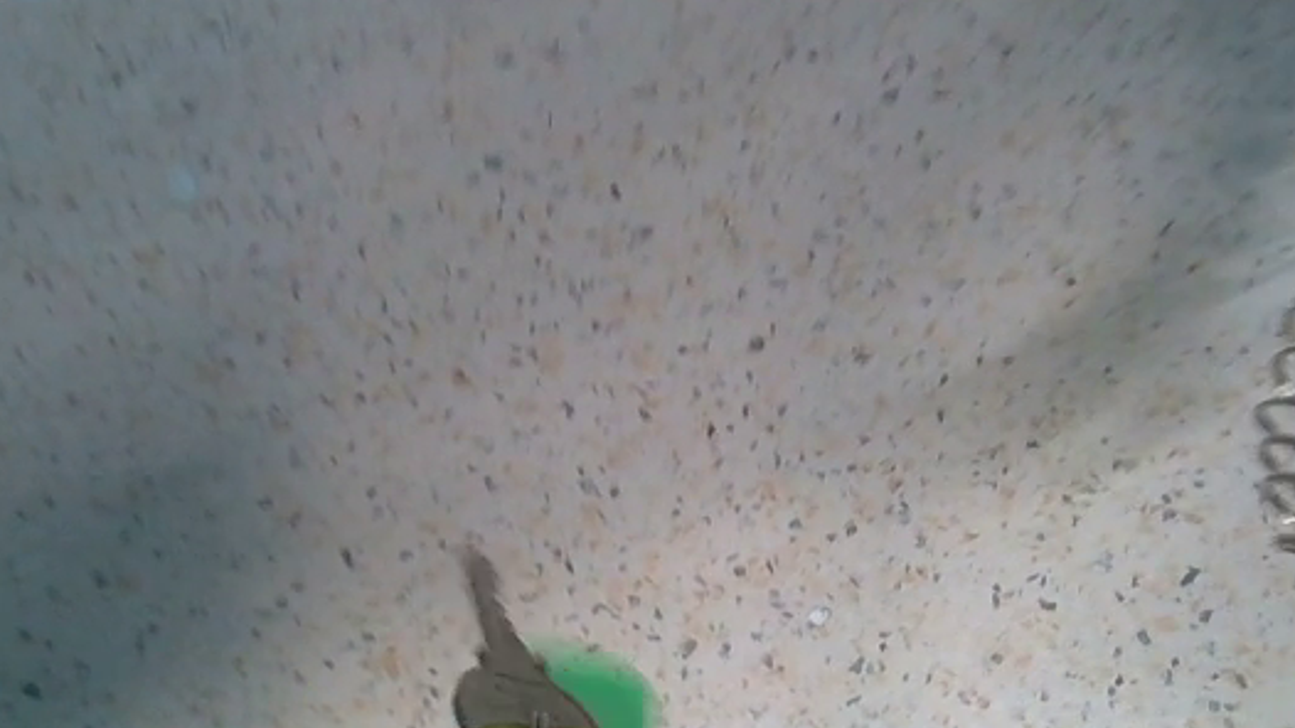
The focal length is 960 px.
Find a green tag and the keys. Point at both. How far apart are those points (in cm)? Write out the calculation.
Green tag: at (601, 697), depth ≈ 20.8 cm
Keys: at (503, 652), depth ≈ 20.8 cm
Difference across the image ≈ 2.3 cm
Depth difference = 20.8 - 20.8 = 0.0 cm
Distance = sqrt(difference across the image^2 + depth difference^2) = sqrt(2.3^2 + 0.0^2) = 2.3 cm
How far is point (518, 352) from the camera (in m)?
0.218
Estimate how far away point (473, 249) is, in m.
0.222
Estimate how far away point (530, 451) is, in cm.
21.5
